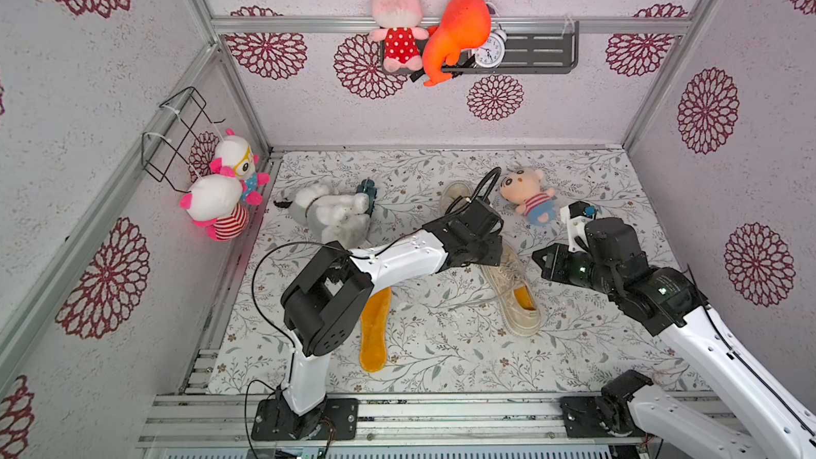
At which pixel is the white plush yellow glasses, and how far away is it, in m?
(234, 157), 0.946 m
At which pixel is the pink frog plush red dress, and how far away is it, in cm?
(398, 6), 83.5 cm
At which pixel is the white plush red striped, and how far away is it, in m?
(212, 203), 0.867 m
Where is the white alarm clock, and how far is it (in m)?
(491, 54), 0.919 m
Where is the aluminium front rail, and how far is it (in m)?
(172, 420), 0.767 m
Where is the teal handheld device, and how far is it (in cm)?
(367, 186), 102.0 cm
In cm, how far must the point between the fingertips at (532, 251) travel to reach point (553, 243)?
10.6
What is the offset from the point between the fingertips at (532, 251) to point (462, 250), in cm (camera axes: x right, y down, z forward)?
-14.4, -1.7, -8.1
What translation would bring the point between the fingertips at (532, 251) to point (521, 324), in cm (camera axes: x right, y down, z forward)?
-0.4, 17.2, 7.6
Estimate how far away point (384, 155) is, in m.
1.221
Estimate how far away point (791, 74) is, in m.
0.719
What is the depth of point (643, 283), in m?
0.515
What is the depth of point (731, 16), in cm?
86.6
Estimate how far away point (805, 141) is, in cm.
69.3
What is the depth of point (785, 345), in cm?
73.4
